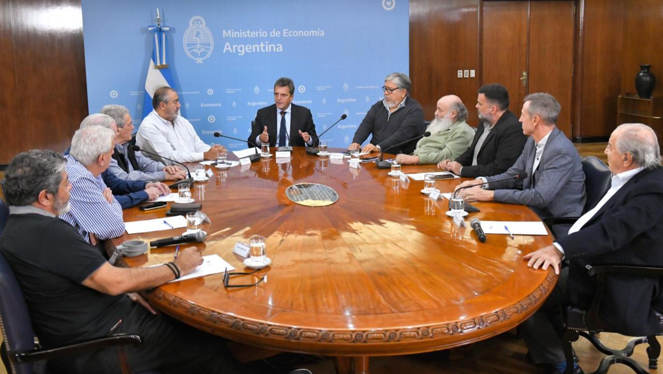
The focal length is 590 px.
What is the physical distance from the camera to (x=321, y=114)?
716cm

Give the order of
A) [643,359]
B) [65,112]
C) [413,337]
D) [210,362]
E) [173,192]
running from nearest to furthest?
[413,337] < [210,362] < [643,359] < [173,192] < [65,112]

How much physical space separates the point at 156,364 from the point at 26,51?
6.79 meters

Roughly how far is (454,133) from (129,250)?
284 cm

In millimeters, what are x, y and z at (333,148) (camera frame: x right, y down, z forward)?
(19, -345, 5332)

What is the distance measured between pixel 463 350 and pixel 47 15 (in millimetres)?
6981

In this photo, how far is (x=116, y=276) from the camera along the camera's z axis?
1.98 m

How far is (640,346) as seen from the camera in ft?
10.0

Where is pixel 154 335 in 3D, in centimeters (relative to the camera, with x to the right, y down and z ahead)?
(-63, 53, 211)

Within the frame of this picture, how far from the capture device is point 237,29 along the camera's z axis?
685 centimetres

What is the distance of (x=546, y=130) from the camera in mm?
3346

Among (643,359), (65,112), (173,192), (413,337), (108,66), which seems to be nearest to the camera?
(413,337)

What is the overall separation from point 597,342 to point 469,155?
67.1 inches

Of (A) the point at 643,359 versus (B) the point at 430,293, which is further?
(A) the point at 643,359

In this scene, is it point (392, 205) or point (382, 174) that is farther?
point (382, 174)

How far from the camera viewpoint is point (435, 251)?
2326 mm

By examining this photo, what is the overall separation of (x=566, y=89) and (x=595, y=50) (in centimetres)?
73

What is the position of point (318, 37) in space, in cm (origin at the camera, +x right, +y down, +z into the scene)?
(-16, -177, 702)

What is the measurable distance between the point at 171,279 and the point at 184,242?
397mm

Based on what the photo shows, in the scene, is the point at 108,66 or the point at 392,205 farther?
the point at 108,66

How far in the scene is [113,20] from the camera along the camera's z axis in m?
6.57

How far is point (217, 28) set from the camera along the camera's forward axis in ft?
22.3

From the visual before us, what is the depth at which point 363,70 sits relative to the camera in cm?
715
